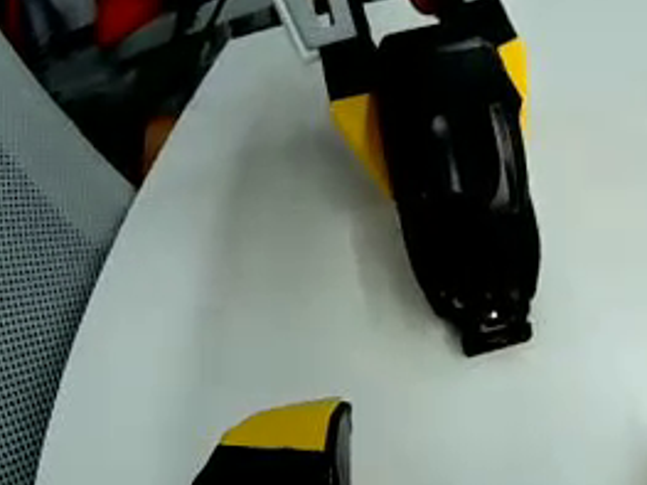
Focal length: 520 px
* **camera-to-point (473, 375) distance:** 16.3 cm
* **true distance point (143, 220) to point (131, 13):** 94.4 cm
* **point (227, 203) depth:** 28.5 cm
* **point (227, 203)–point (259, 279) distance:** 6.9 cm
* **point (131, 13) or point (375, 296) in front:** point (375, 296)
